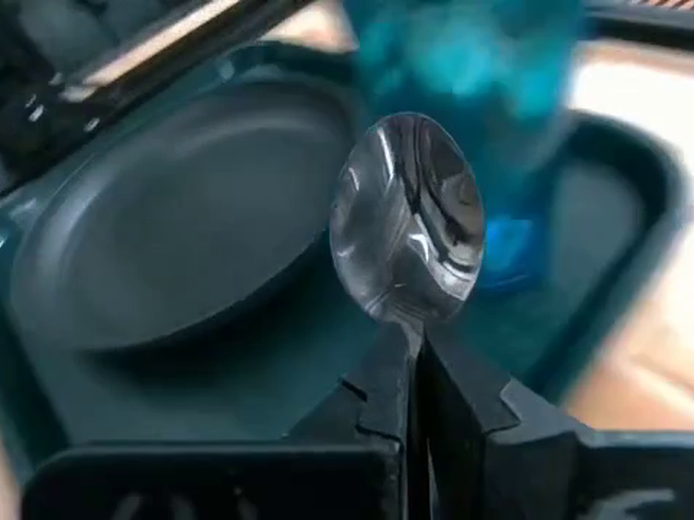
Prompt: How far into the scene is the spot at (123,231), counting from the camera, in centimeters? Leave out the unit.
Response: 36.7

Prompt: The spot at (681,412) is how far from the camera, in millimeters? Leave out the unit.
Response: 186

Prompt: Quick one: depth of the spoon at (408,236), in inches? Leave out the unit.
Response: 4.5

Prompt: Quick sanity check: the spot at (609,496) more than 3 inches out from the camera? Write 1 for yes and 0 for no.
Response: 0

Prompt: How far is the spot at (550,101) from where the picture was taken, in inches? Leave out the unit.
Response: 6.7

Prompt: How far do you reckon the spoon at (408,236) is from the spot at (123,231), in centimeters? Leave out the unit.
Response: 31.3

